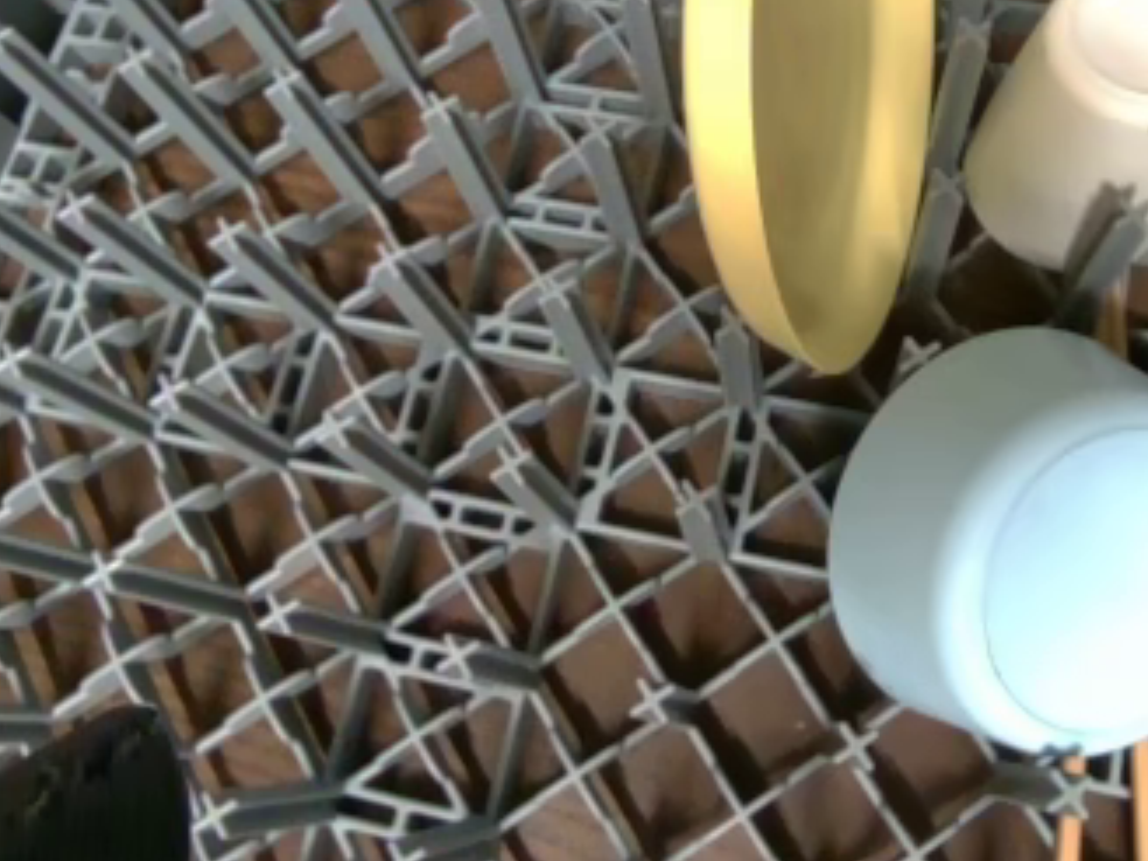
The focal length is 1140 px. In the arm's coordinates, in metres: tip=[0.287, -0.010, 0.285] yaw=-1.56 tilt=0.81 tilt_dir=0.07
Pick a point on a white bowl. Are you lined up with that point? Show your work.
White bowl: at (1041, 530)
Spot straight below the gripper: (725, 768)
Error right in the picture ~ 0.079 m
Error up in the picture ~ 0.055 m
Picture right, in the arm's axes = (cos(yaw), sin(yaw)) = (cos(-1.56), sin(-1.56)) = (0.011, -1.000)
Picture up, in the arm's axes = (-sin(yaw), cos(yaw)) = (1.000, 0.011)
Move = error right * picture right + error up * picture up = 0.079 * (0.011, -1.000) + 0.055 * (1.000, 0.011) = (0.056, -0.078) m
Goal = tip + move = (0.287, -0.010) + (0.056, -0.078) = (0.343, -0.088) m
Distance to move = sqrt(0.056**2 + (-0.078)**2) = 0.096 m
Lined up (within 0.02 m)? 0.096 >= 0.02, so no
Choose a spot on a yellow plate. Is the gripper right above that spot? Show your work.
Yellow plate: at (806, 22)
Spot straight below the gripper: (725, 768)
Error right in the picture ~ 0.026 m
Error up in the picture ~ 0.220 m
Picture right, in the arm's axes = (cos(yaw), sin(yaw)) = (cos(-1.56), sin(-1.56)) = (0.011, -1.000)
Picture up, in the arm's axes = (-sin(yaw), cos(yaw)) = (1.000, 0.011)
Move = error right * picture right + error up * picture up = 0.026 * (0.011, -1.000) + 0.220 * (1.000, 0.011) = (0.220, -0.024) m
Goal = tip + move = (0.287, -0.010) + (0.220, -0.024) = (0.507, -0.034) m
Distance to move = sqrt(0.220**2 + (-0.024)**2) = 0.221 m
Lined up (within 0.02 m)? 0.221 >= 0.02, so no
